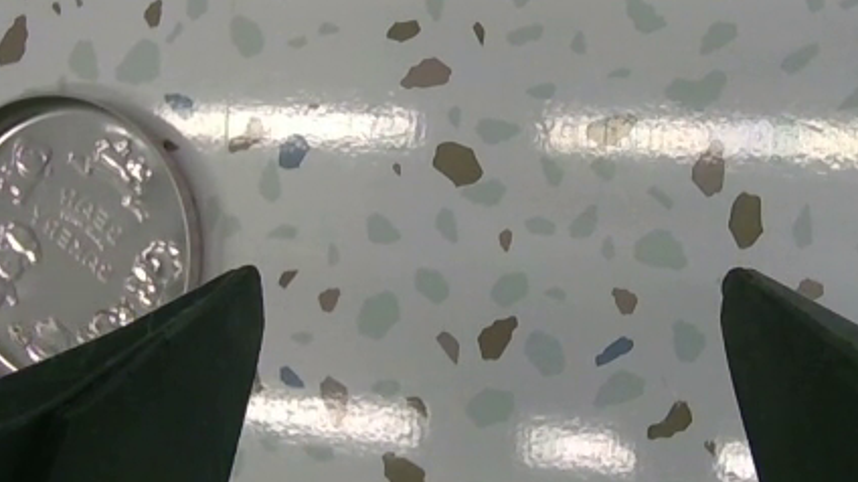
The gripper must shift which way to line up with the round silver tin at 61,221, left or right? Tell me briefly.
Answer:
In this image, the round silver tin at 61,221 sits on the gripper's left.
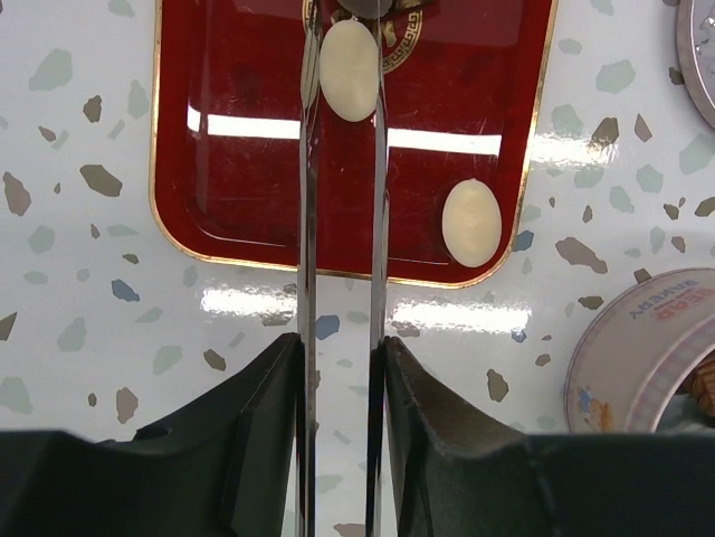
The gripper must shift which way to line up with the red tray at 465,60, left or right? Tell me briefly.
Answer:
In this image, the red tray at 465,60 sits on the gripper's right.
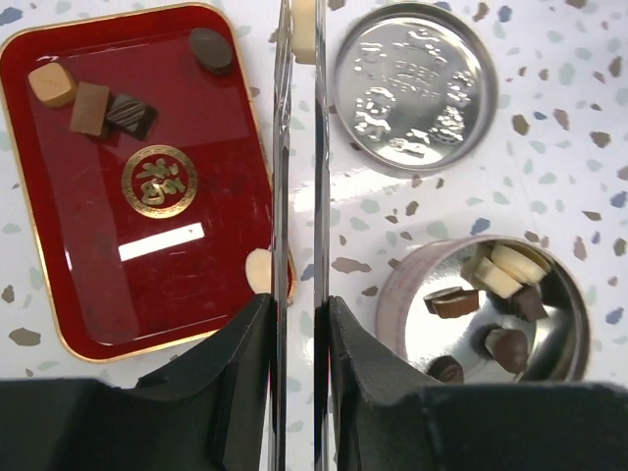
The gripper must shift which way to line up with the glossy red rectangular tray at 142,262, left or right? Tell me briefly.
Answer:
In this image, the glossy red rectangular tray at 142,262 sits on the gripper's left.
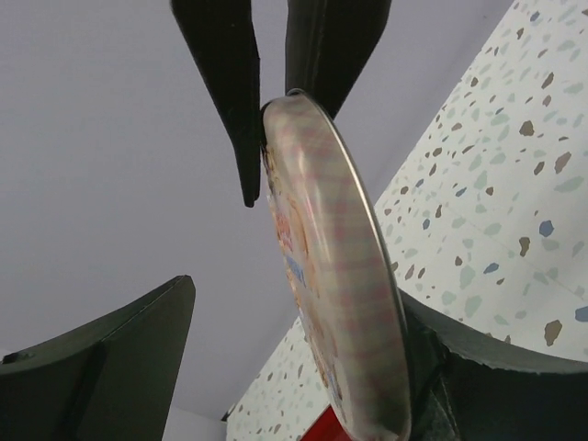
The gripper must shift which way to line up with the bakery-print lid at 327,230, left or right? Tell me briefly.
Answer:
In this image, the bakery-print lid at 327,230 sits on the gripper's right.
